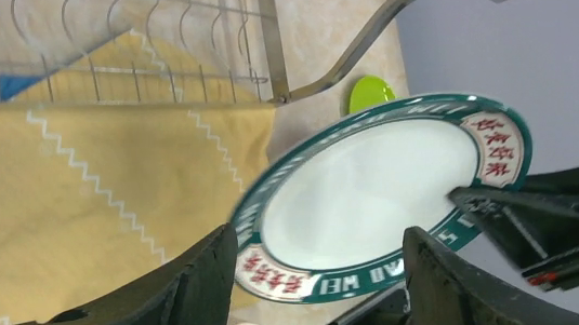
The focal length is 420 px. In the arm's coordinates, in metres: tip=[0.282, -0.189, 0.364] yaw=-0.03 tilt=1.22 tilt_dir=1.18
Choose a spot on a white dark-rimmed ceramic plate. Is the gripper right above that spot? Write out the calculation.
White dark-rimmed ceramic plate: pixel (320, 222)
Going straight down, the gripper lands at: (72, 257)
Error right in the picture ≈ 0.091 m
Error up in the picture ≈ 0.020 m
Picture right, in the arm's axes = (cos(yaw), sin(yaw)) = (cos(-0.03), sin(-0.03)) = (1.000, -0.030)
Picture up, in the arm's axes = (-sin(yaw), cos(yaw)) = (0.030, 1.000)
Move = error right * picture right + error up * picture up = 0.091 * (1.000, -0.030) + 0.020 * (0.030, 1.000) = (0.092, 0.017) m
New position = tip + move = (0.282, -0.189) + (0.092, 0.017) = (0.374, -0.172) m
Distance to move = sqrt(0.092^2 + 0.017^2) = 0.094 m
Lined up (within 0.02 m)? 0.094 >= 0.02, so no
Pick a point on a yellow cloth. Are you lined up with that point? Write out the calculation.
Yellow cloth: pixel (86, 198)
Going straight down, the gripper lands at: (72, 257)
Error right in the picture ≈ 0.005 m
Error up in the picture ≈ 0.055 m
Picture right, in the arm's axes = (cos(yaw), sin(yaw)) = (cos(-0.03), sin(-0.03)) = (1.000, -0.030)
Picture up, in the arm's axes = (-sin(yaw), cos(yaw)) = (0.030, 1.000)
Move = error right * picture right + error up * picture up = 0.005 * (1.000, -0.030) + 0.055 * (0.030, 1.000) = (0.007, 0.055) m
New position = tip + move = (0.282, -0.189) + (0.007, 0.055) = (0.289, -0.134) m
Distance to move = sqrt(0.007^2 + 0.055^2) = 0.055 m
Lined up (within 0.02 m)? 0.055 >= 0.02, so no
